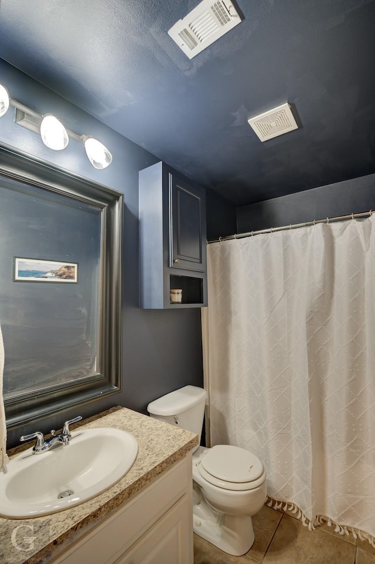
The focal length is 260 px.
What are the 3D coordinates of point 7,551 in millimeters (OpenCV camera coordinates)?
(-405, 605, 581)

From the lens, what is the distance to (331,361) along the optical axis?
1.54 meters

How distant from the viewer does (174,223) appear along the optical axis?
152cm

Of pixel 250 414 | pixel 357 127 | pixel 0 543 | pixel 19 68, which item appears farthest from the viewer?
pixel 250 414

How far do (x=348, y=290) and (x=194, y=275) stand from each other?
3.03 ft

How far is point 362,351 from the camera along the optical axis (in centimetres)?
146

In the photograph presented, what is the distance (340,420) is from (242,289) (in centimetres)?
97

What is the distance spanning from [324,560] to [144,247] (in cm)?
188

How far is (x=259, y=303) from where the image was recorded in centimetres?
179

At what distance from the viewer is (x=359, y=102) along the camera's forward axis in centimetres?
124

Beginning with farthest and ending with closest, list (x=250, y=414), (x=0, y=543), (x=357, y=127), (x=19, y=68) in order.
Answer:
(x=250, y=414) → (x=357, y=127) → (x=19, y=68) → (x=0, y=543)

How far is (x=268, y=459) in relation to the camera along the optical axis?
1.72 m

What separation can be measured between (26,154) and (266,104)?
3.64 ft

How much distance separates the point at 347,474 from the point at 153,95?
2.27 metres

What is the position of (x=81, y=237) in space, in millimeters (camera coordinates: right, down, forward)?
(-508, -213, 1234)

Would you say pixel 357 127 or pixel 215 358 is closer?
pixel 357 127

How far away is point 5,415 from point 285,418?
154 cm

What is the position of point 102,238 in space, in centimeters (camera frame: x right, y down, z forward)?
(-43, -22, 132)

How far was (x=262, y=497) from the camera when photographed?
1319 millimetres

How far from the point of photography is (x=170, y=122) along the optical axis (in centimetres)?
138

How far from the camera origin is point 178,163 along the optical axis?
180cm

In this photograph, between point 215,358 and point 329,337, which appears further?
point 215,358
